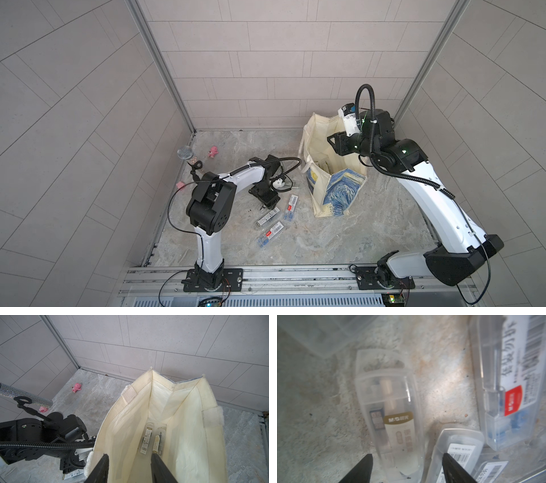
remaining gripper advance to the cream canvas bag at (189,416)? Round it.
15cm or so.
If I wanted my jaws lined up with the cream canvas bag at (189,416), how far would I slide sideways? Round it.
Looks like 16cm right.
